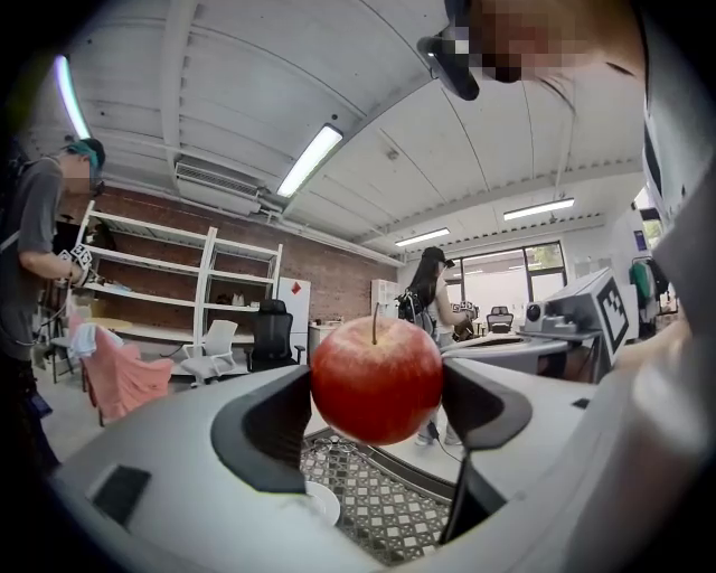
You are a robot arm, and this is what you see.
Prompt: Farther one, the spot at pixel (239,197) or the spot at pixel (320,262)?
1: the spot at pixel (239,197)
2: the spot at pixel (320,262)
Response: 2

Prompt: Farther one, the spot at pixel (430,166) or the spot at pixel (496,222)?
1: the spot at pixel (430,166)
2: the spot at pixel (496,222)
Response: 2

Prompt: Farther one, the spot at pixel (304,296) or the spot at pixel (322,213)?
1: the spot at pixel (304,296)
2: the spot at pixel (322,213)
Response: 2

